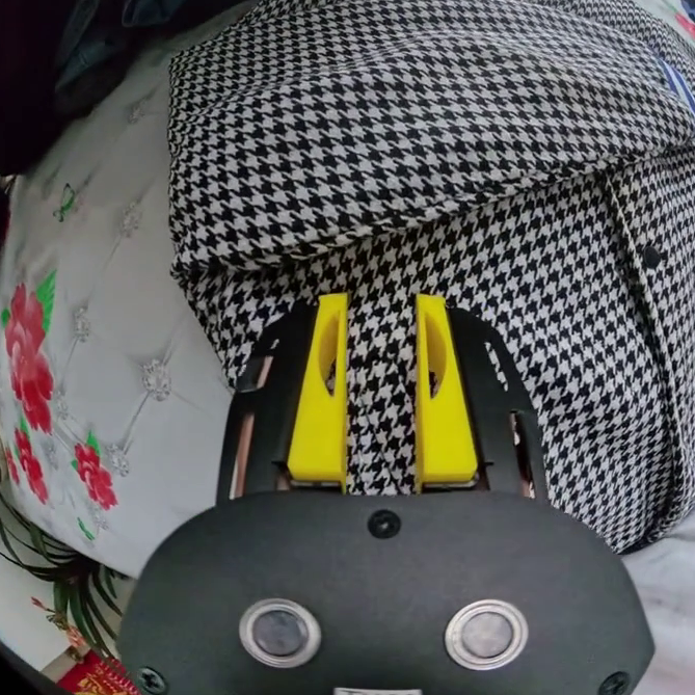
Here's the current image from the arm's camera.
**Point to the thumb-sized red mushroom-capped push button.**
Can't see any thumb-sized red mushroom-capped push button.

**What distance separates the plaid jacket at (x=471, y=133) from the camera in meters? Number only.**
0.126

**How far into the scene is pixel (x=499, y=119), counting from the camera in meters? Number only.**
0.122

